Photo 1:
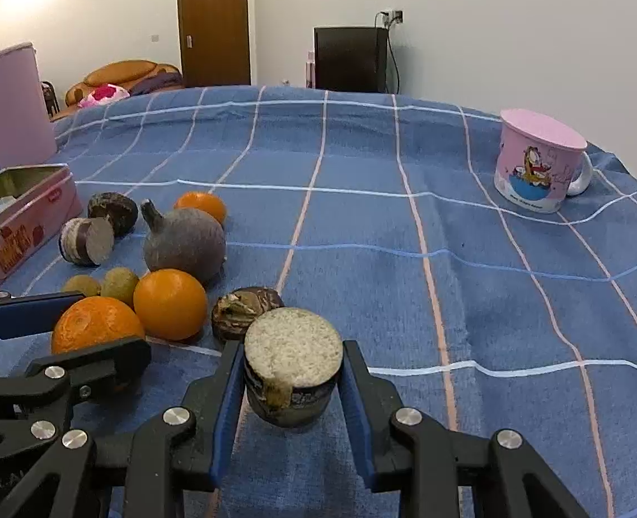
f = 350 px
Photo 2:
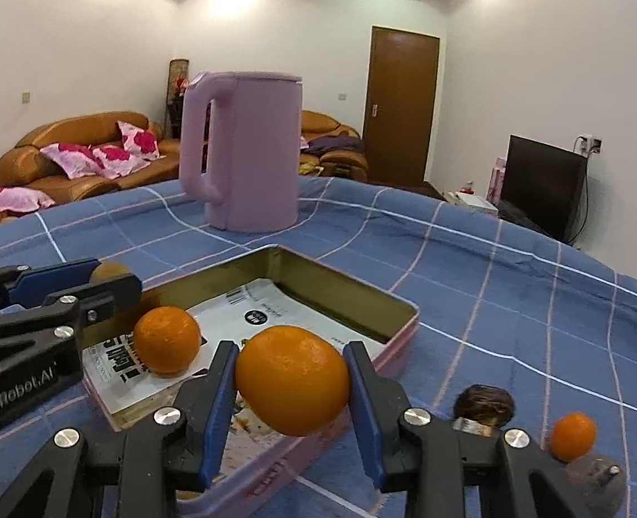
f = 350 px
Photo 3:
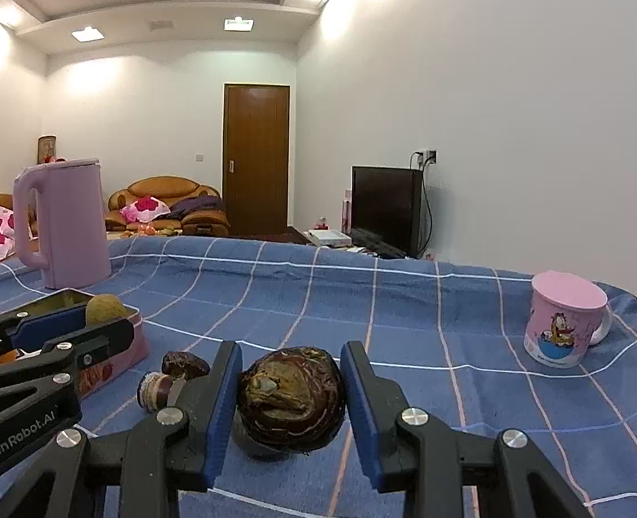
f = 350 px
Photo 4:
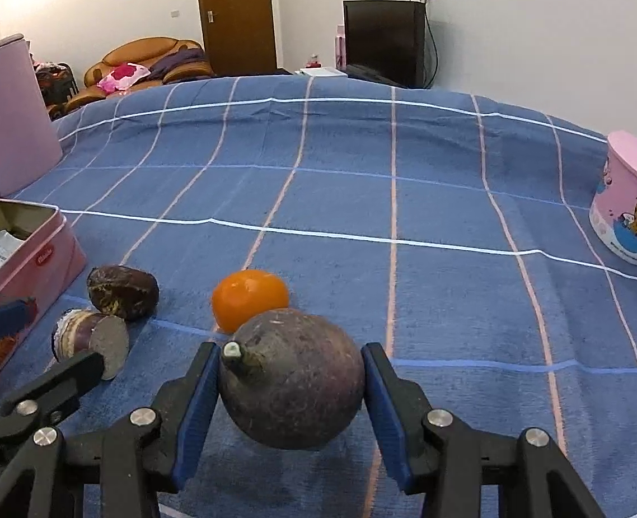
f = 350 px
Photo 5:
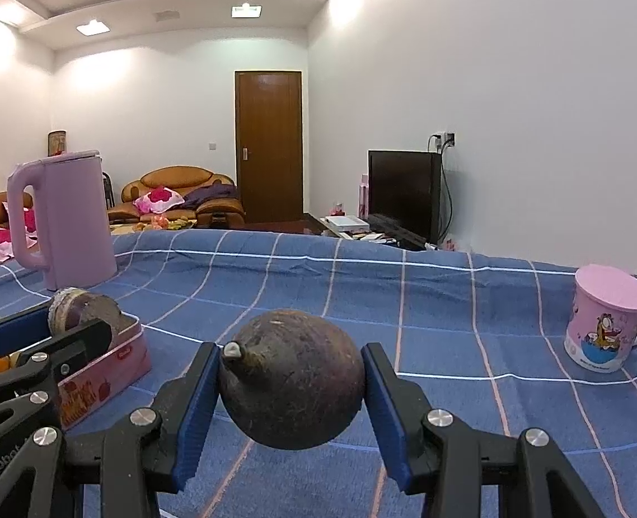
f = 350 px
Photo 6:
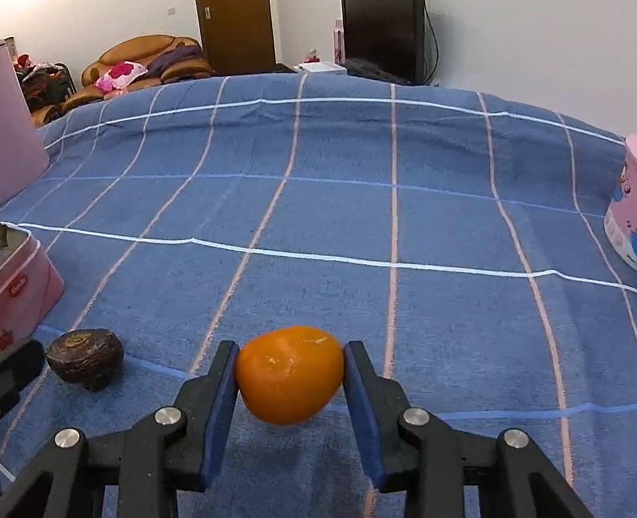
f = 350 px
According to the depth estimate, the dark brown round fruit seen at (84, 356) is 5.0 inches from the camera.
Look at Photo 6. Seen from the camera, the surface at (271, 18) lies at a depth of 135.9 inches.
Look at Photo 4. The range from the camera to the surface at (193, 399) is 3.2 inches.
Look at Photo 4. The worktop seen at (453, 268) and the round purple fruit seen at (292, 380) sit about 5.8 inches from each other.
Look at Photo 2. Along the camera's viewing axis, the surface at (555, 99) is 59.6 inches out.
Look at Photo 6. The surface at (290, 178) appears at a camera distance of 10.9 inches.
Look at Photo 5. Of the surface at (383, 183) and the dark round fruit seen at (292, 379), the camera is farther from the surface at (383, 183).
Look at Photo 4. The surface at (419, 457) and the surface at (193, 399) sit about 2.3 inches from each other.
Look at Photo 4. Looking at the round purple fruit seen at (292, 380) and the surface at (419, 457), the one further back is the round purple fruit seen at (292, 380).
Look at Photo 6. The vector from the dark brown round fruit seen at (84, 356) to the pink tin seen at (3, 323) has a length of 3.3 inches.
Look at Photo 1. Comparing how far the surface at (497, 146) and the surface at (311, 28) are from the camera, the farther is the surface at (311, 28).
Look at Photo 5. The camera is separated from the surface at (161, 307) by 15.7 inches.
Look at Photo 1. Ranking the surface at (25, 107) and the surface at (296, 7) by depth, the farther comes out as the surface at (296, 7).
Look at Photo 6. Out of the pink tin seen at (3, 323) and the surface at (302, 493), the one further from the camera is the pink tin seen at (3, 323).
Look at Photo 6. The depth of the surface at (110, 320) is 6.7 inches.
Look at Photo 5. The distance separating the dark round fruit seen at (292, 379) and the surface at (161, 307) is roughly 14.2 inches.
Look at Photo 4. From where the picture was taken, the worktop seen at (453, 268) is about 8.0 inches away.
